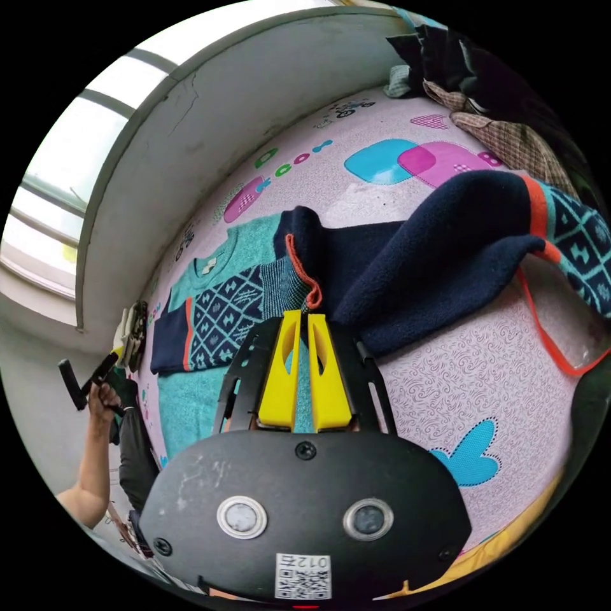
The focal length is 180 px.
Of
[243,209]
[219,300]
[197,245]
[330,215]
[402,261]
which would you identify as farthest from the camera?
[197,245]

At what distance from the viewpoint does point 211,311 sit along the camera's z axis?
0.313 m

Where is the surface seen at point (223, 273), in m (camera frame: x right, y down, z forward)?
(-0.171, -0.076, 0.338)

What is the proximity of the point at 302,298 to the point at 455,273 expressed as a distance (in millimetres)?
165

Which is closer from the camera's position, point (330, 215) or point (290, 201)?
point (330, 215)

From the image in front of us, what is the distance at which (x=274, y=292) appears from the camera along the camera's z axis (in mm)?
236

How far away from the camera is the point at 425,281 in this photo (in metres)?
0.151

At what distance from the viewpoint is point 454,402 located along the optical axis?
0.401ft

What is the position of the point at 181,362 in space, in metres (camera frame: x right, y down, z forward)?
(-0.282, 0.115, 0.334)

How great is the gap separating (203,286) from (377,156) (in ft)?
1.471

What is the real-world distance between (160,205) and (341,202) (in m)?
0.834

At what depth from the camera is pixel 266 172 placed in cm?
41.2

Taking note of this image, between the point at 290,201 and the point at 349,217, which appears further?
the point at 290,201

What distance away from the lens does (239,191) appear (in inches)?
18.08

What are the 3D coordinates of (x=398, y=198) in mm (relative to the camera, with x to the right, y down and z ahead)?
(128, -157, 202)

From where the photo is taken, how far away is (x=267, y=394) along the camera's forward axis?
67 millimetres

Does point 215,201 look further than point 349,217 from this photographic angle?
Yes

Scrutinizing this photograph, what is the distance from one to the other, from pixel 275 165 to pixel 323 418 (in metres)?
0.571

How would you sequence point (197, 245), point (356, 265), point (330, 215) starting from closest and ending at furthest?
point (356, 265) → point (330, 215) → point (197, 245)

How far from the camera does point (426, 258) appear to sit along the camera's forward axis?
14.2cm

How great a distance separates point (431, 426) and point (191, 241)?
31.15 inches

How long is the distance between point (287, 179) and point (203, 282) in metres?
0.308

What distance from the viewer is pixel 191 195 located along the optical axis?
598 mm
